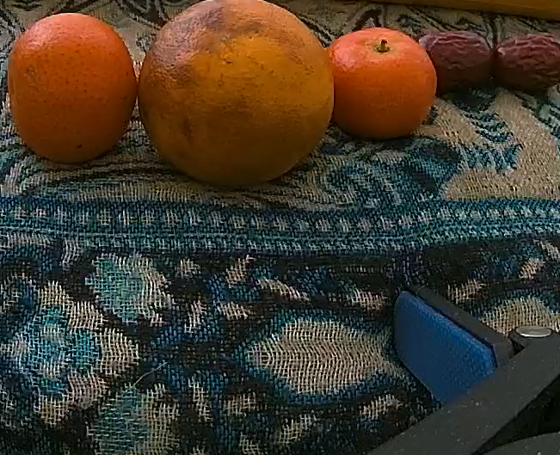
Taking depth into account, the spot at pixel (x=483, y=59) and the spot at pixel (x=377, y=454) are 6.6 inches apart.
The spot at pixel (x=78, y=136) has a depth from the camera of 6.2 inches.
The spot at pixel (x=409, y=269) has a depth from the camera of 6.4 inches.
